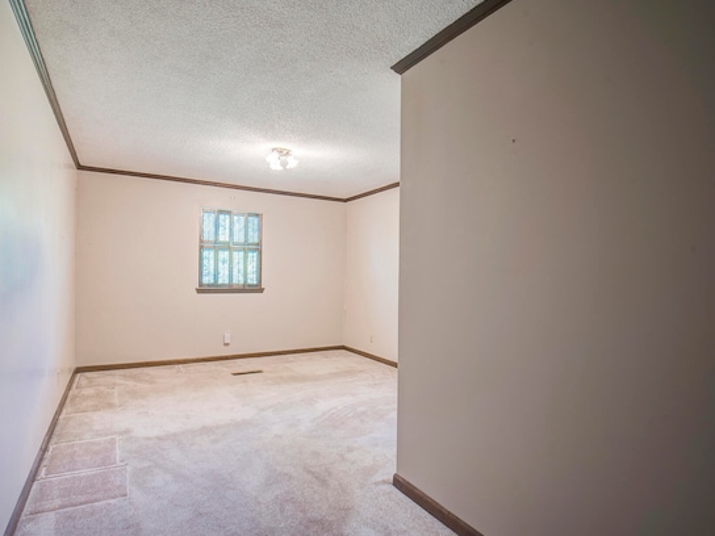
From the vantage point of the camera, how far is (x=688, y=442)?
1.24m

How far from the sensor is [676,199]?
50.4 inches

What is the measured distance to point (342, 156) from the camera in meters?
4.25

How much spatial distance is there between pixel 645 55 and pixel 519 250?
74 cm

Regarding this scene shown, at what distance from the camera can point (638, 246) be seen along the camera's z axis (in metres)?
1.36

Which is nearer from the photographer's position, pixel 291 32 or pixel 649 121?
pixel 649 121

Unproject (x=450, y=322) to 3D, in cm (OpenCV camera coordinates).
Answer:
(44, 26, 204)

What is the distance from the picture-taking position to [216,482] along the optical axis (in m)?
2.31

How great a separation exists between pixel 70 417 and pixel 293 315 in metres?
3.19

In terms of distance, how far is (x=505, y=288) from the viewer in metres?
1.78

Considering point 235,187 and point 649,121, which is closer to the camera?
point 649,121

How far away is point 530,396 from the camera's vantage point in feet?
5.47

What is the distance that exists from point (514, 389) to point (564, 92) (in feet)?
3.76

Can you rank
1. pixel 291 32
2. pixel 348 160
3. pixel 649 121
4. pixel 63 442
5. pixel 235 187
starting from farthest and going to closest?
pixel 235 187
pixel 348 160
pixel 63 442
pixel 291 32
pixel 649 121

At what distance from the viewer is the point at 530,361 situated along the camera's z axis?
5.50ft

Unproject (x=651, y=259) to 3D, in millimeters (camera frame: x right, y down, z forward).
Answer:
(887, -26, 1328)

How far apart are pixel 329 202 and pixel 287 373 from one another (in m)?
2.73

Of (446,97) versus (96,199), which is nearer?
(446,97)

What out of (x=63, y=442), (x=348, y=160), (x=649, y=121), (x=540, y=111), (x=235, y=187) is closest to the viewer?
(x=649, y=121)

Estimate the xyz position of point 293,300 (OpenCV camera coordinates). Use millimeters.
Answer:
(-933, 466, 6066)

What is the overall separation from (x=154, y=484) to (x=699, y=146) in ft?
9.13

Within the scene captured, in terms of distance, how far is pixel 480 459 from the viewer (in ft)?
6.10

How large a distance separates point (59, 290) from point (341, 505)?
111 inches
